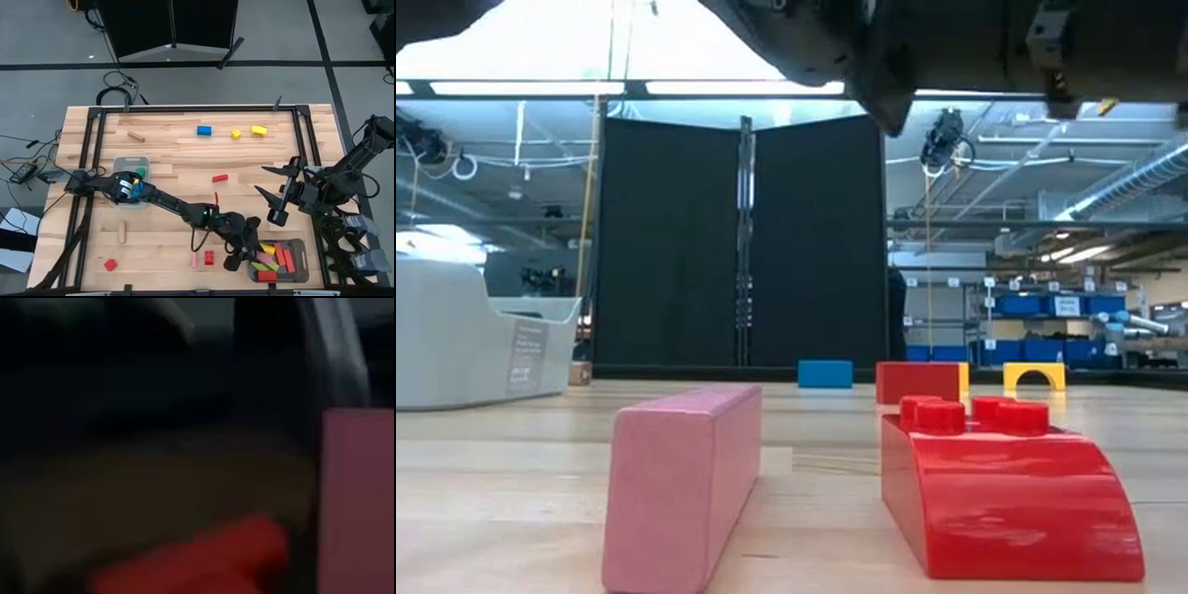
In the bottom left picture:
Operator: I'd like the distance from the camera to the spot at pixel (x=77, y=417). Answer in cm. Leave out the unit.
Robot: 24.1
Operator: camera-to-spot at pixel (x=230, y=396) minus camera-to-spot at pixel (x=217, y=576)? Answer in cm. Leave out the unit.
Robot: 5.6
Operator: From where this photo was taken, how far away is the spot at pixel (x=257, y=561)? Answer in cm. Leave out the unit.
Robot: 21.9
Operator: At what distance from the camera does the spot at pixel (x=102, y=304) appear? Answer in cm. Leave out the unit.
Robot: 41.9
Operator: Estimate how far from the lens the spot at pixel (x=289, y=538) is. Answer in cm. Leave out the unit.
Robot: 23.0
Operator: distance from the spot at pixel (x=102, y=304) to the spot at pixel (x=217, y=576)? Answer in cm. Leave out the unit.
Robot: 25.7
Operator: Distance between the spot at pixel (x=77, y=417) and the spot at pixel (x=289, y=538) please
Answer in cm. Leave out the unit.
Robot: 8.8
